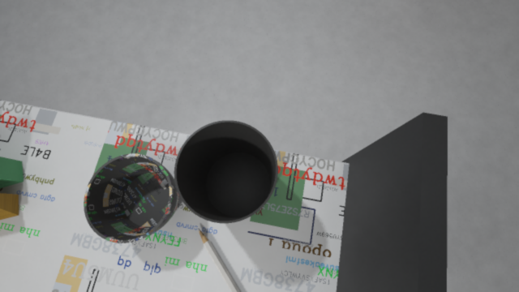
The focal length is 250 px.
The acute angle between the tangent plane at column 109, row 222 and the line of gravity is 10°.
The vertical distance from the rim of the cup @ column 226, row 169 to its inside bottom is 5in.
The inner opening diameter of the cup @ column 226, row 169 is 4in.
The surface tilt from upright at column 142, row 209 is 90°.
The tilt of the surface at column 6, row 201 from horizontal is 90°.
